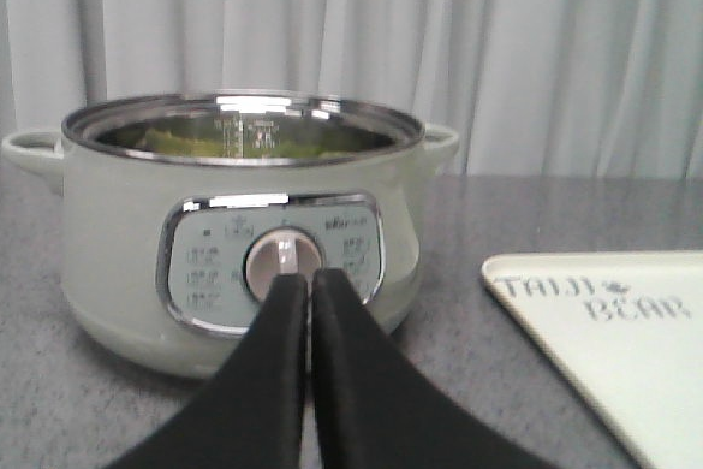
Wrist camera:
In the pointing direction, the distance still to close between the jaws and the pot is 16.7 centimetres.
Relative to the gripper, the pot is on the left.
